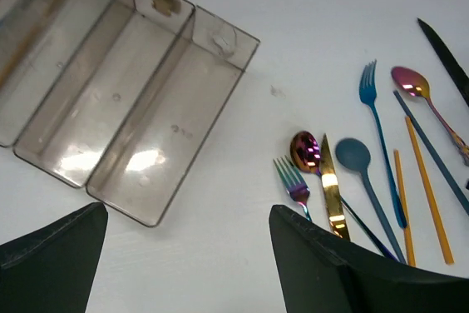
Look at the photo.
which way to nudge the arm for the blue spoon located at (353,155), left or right right
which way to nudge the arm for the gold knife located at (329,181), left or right right
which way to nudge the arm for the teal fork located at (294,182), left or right right
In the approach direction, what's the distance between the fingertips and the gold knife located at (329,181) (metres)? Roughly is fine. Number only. 0.16
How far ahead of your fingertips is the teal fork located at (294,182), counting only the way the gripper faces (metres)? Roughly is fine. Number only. 0.15
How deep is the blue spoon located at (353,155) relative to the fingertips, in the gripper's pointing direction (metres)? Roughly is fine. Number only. 0.18
